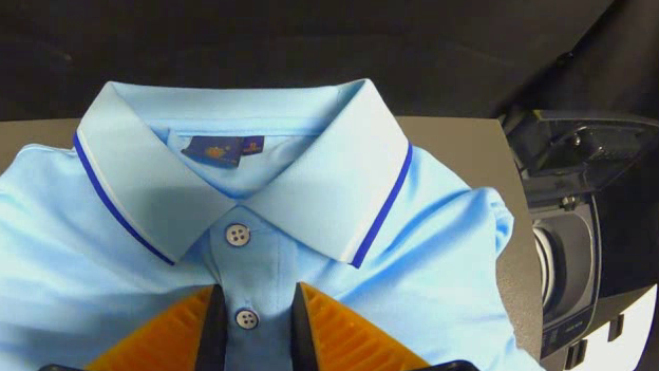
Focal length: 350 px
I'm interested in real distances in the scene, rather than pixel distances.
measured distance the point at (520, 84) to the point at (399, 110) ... 41.1 centimetres
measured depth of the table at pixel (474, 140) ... 24.5 centimetres
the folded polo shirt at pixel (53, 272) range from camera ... 11.7 centimetres
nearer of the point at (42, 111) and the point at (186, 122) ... The point at (186, 122)
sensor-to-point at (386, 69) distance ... 75.8 centimetres
